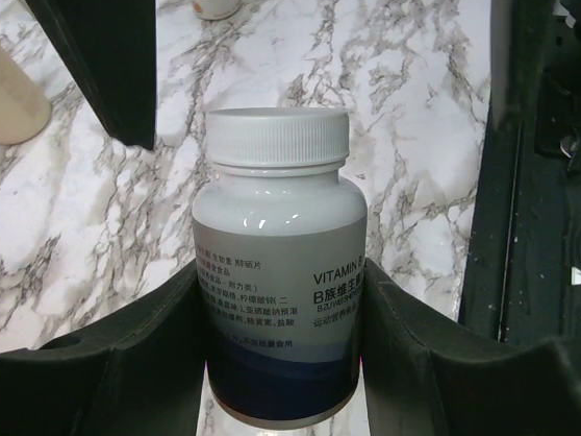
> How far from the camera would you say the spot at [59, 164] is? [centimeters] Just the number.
45
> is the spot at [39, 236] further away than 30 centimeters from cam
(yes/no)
yes
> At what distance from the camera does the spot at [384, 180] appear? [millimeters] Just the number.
393
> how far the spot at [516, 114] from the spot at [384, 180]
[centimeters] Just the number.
32
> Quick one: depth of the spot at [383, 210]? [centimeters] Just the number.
38
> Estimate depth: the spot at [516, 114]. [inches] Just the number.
3
